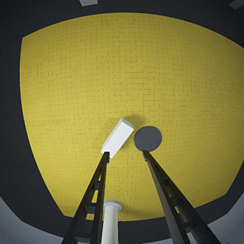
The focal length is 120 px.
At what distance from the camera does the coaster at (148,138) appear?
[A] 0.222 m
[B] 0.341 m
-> [B]
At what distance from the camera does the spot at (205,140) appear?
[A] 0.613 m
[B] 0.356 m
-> [B]
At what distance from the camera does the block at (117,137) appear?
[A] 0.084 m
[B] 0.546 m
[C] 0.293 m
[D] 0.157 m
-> [C]
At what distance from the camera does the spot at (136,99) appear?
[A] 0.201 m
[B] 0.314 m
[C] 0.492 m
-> [B]
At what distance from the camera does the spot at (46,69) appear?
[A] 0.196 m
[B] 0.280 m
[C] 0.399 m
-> [B]
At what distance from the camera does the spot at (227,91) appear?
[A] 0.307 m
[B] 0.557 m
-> [A]
